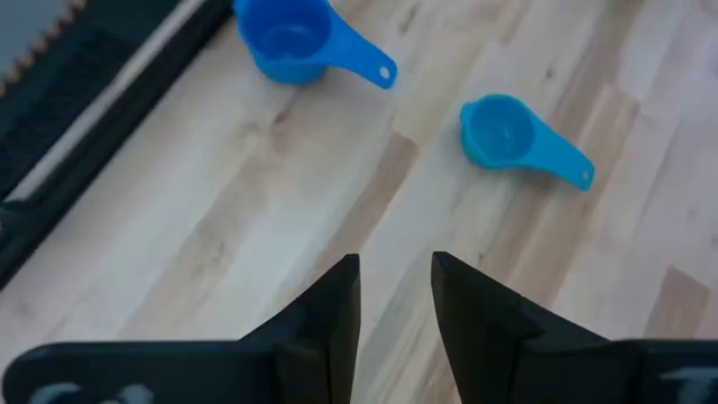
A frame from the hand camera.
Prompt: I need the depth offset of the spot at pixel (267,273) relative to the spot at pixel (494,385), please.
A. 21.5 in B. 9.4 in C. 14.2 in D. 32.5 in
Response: B

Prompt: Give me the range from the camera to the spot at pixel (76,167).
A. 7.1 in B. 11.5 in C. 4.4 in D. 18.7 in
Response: B

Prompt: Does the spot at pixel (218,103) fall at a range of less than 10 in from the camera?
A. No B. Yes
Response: A

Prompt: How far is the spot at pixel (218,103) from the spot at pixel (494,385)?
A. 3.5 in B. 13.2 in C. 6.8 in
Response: B

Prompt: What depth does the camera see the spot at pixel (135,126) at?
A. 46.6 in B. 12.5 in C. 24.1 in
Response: B

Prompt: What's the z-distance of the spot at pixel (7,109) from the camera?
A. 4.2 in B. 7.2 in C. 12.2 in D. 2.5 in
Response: C

